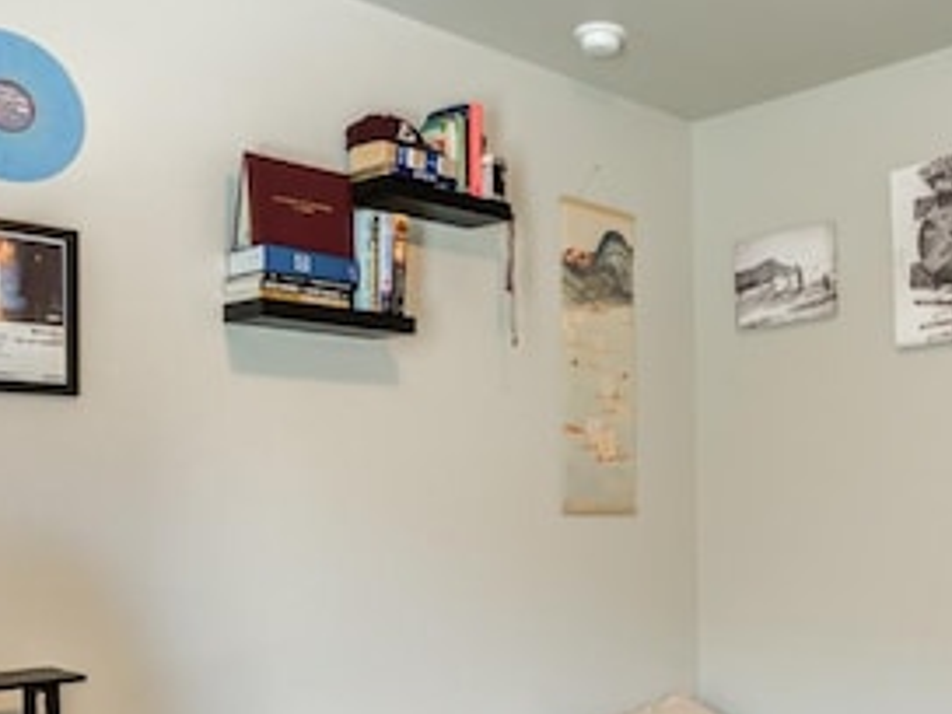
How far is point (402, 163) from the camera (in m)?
2.754
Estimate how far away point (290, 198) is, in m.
2.604
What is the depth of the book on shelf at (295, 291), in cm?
258.7
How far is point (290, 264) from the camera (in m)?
2.578
